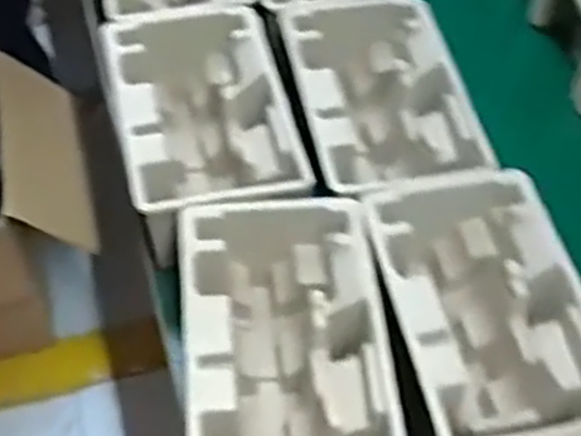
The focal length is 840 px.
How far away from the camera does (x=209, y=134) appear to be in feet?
2.682

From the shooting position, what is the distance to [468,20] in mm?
985

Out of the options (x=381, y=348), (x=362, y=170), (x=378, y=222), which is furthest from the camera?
(x=362, y=170)

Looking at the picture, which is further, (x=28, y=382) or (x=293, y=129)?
(x=28, y=382)

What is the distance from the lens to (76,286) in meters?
1.563

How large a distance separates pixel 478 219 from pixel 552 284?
0.095m

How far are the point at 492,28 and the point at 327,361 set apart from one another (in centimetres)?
53.2

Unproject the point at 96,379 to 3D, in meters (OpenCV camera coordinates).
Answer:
(-0.341, 0.285, 1.465)

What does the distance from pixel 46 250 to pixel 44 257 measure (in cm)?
1.4

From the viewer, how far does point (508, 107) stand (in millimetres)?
951

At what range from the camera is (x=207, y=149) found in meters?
0.813

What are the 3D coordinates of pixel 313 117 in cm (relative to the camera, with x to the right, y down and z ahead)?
(1.9, -8.6, 72.9)

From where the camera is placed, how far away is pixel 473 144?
735mm

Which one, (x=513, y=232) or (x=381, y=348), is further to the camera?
(x=513, y=232)

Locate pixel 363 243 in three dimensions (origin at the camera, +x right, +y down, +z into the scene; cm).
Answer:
(5.7, 2.0, 65.2)

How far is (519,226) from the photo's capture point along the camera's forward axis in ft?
2.209

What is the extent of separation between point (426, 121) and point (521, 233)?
0.493 feet

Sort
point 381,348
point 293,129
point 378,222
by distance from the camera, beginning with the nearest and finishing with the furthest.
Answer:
point 381,348, point 378,222, point 293,129

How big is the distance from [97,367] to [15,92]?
0.491 metres

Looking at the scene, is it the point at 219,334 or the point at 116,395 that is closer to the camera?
the point at 219,334

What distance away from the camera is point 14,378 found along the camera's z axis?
1.442 m

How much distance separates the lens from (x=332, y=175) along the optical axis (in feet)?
2.289

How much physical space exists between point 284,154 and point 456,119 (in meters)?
0.157
